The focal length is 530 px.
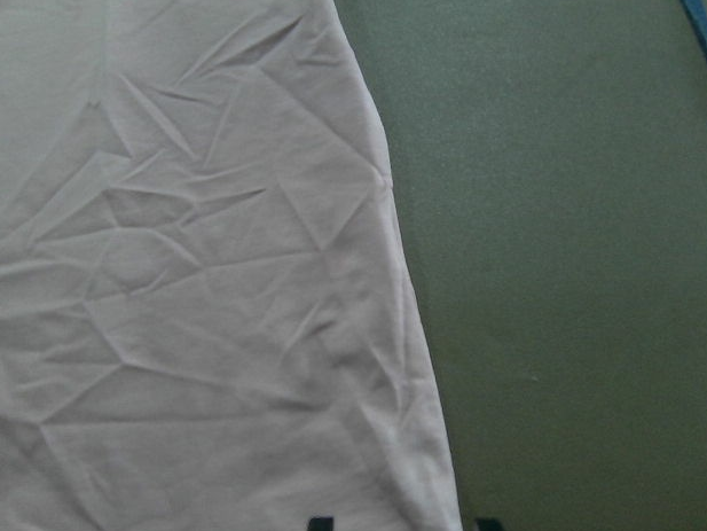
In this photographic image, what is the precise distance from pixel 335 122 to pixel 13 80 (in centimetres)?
13.9

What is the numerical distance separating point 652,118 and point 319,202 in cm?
12.8

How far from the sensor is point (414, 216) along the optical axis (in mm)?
191

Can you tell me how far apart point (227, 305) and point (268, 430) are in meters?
0.04

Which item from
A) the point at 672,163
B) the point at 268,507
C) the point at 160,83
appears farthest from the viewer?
the point at 160,83

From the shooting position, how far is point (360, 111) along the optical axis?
0.662ft

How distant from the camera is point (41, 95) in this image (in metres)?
0.22

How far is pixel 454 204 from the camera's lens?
0.627 ft

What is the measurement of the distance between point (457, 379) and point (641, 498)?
0.06m

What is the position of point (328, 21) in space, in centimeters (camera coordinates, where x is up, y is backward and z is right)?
(10.2, -22.0, -1.1)

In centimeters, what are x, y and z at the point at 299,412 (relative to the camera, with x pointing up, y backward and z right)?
(-4.7, -17.1, -1.7)

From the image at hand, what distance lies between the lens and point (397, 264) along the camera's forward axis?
18.0 cm

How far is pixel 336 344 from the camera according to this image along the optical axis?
17.6cm

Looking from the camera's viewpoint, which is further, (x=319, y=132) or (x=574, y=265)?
(x=319, y=132)

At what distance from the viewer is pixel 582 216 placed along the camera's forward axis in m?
0.19

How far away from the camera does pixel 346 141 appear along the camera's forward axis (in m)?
0.20

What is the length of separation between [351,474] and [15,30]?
0.763 feet

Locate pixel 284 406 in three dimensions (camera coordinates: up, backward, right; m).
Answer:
(-0.046, -0.172, -0.022)

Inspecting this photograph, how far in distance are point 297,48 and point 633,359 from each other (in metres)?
0.17

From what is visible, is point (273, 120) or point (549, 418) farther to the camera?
point (273, 120)

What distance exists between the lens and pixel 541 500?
159 mm

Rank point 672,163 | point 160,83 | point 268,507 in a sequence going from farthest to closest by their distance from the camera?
point 160,83 → point 672,163 → point 268,507

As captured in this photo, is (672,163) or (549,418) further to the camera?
(672,163)
